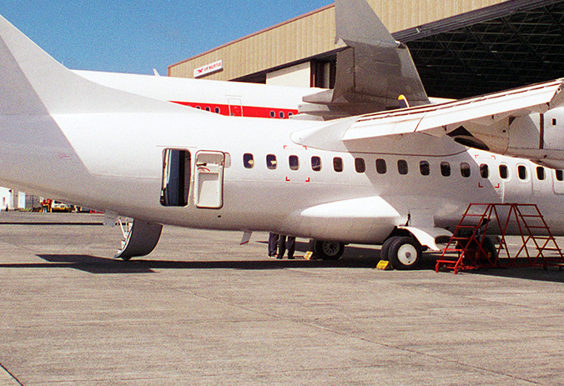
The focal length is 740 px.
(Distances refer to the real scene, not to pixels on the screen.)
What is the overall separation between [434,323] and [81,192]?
720 cm

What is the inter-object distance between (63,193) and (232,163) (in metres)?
3.10

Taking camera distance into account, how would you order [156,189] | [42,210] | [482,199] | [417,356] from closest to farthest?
[417,356]
[156,189]
[482,199]
[42,210]

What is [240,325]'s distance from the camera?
8.17m

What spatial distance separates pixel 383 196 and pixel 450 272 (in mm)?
2027

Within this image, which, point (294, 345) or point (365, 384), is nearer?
point (365, 384)

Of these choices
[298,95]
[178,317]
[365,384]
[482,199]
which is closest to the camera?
[365,384]

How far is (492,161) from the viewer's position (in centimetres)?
1651

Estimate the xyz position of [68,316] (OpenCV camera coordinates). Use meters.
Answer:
(-2.40, 1.39, 8.52)

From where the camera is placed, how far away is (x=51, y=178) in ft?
42.7

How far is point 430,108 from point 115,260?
714 centimetres

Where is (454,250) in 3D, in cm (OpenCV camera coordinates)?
(377, 126, 1631)

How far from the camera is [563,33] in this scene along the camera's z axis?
39205 mm

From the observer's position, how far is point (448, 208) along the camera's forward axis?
1577 cm

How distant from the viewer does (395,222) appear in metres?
15.1

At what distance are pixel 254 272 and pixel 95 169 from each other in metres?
3.46

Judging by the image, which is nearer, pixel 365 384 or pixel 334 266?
pixel 365 384

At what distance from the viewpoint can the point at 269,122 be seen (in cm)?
1517

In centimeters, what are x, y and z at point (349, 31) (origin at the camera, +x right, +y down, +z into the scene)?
(159, -378, 1723)

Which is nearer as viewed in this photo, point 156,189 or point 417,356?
point 417,356

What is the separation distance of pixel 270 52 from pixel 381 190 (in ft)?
114

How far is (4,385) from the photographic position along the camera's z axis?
545cm

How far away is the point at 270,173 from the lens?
14.4m
